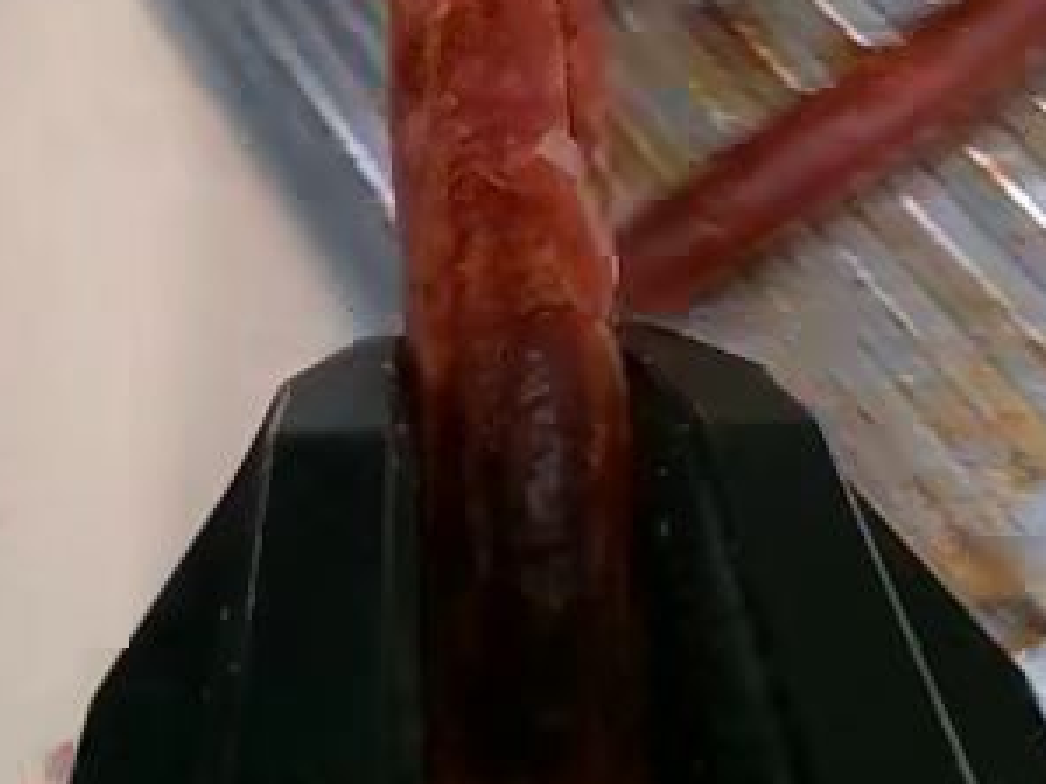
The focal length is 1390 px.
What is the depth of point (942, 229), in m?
0.20
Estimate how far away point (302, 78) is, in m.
0.24
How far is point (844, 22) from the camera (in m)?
0.22
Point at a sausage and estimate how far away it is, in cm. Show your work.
Pixel: (1030, 12)
Opposite edges: (847, 76), (903, 160)
Apparent span = sqrt((903 - 847)^2 + (160 - 76)^2) = 101 px
True span ≈ 1.5 cm
Depth = focal length * true span / apparent span = 1390 * 1.5 / 101 = 20.6 cm
